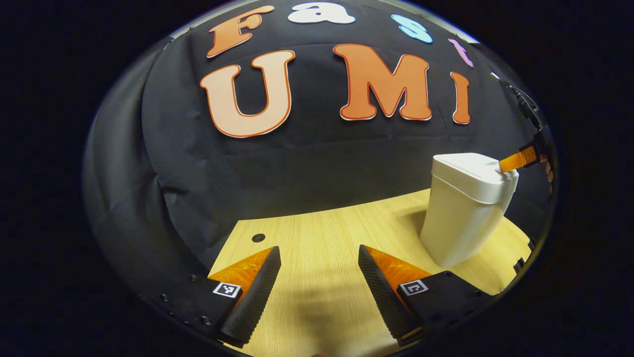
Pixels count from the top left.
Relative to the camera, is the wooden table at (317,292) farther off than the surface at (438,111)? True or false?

false

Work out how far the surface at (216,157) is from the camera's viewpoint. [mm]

473 millimetres

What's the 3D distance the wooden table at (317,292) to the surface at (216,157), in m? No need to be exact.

0.57 metres

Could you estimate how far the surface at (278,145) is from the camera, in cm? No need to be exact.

48 centimetres

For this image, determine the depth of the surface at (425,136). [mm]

506 millimetres

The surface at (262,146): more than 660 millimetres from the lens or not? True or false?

false

